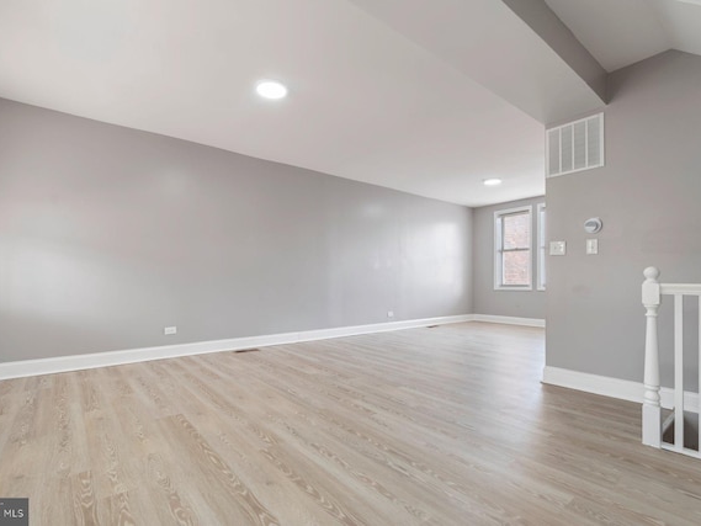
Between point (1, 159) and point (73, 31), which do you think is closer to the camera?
point (73, 31)

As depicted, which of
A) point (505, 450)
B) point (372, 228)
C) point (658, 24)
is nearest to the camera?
point (505, 450)

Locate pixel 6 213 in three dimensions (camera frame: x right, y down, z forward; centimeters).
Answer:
(-334, -48, 315)

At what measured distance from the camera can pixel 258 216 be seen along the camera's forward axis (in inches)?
188

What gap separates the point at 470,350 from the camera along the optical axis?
4.54m

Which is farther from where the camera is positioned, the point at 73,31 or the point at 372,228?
the point at 372,228

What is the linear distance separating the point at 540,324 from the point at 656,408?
518cm

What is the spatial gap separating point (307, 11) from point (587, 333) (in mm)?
3275

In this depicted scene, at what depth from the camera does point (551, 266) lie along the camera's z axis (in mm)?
3197

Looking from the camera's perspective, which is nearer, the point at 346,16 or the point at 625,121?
the point at 346,16

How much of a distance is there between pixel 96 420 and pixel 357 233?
14.6 ft

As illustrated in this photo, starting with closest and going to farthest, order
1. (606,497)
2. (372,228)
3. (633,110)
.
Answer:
1. (606,497)
2. (633,110)
3. (372,228)

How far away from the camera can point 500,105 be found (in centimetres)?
325

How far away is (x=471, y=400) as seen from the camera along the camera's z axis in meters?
2.66

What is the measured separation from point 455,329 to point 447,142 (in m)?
3.61

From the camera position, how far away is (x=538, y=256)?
6.91 meters

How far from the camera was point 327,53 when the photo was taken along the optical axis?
2.53 m

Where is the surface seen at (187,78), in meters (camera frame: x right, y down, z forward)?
(-1.39, -1.58, 2.83)

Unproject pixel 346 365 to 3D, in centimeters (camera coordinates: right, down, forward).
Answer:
(-5, 113, 373)

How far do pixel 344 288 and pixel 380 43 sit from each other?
3.87 m

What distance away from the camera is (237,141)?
13.8ft

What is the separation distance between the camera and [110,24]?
2221mm

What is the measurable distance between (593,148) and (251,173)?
12.8 feet
